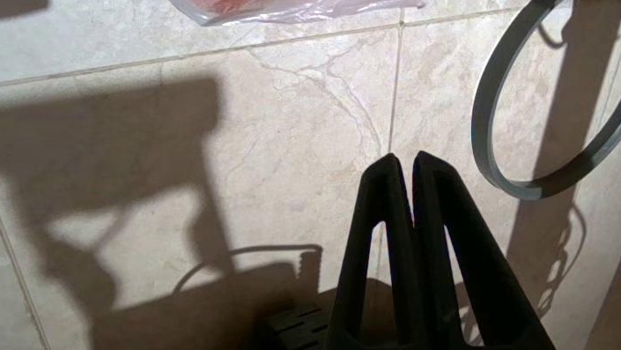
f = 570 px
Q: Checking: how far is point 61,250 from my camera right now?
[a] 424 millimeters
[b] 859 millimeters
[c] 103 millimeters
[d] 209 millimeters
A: a
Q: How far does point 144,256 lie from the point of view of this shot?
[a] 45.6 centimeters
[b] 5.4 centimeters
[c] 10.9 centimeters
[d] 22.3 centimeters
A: a
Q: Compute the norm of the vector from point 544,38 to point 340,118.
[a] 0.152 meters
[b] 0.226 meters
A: b
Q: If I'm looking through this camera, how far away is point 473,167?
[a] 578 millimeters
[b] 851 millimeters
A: a
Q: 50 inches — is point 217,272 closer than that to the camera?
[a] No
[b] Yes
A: b
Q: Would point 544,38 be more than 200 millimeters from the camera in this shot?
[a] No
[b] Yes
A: b
